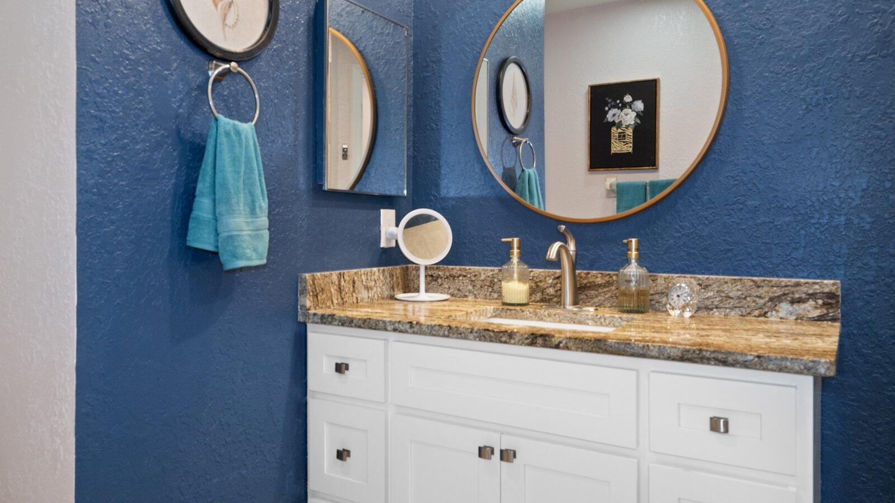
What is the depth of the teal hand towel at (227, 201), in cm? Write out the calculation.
Edge pixels: (244, 123), (225, 269)
True size ≈ 34.5 cm
Apparent size = √((244 - 225)² + (269 - 123)²) = 147 px
Focal length ≈ 630 px
Depth = focal length · true size / apparent size = 630 · 34.5 / 147 = 147.9 cm
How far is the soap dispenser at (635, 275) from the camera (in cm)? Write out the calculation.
Edge pixels: (635, 237), (633, 312)
True size ≈ 20.5 cm
Apparent size = √((635 - 633)² + (312 - 237)²) = 75 px
Depth = focal length · true size / apparent size = 630 · 20.5 / 75 = 172.2 cm
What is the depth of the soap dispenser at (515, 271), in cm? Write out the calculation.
Edge pixels: (515, 237), (515, 305)
True size ≈ 21.0 cm
Apparent size = 305 - 237 = 68 px
Depth = focal length · true size / apparent size = 630 · 21.0 / 68 = 194.6 cm
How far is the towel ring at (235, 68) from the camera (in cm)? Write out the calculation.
Edge pixels: (216, 61), (216, 117)
True size ≈ 13.2 cm
Apparent size = 117 - 61 = 56 px
Depth = focal length · true size / apparent size = 630 · 13.2 / 56 = 148.5 cm
